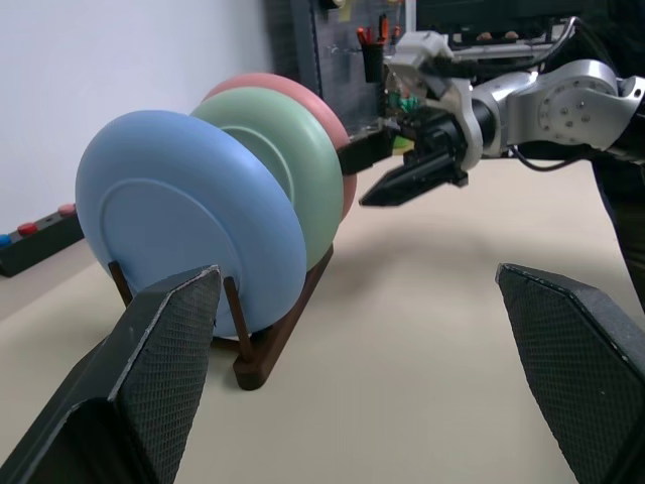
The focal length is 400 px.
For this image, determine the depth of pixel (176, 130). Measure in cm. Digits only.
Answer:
23.8
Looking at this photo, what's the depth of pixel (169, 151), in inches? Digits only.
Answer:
9.4
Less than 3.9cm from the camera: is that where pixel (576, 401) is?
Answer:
no
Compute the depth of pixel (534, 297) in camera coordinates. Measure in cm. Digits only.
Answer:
8.3
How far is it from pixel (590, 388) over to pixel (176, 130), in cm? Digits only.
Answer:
23.6
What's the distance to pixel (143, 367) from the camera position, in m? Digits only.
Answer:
0.062
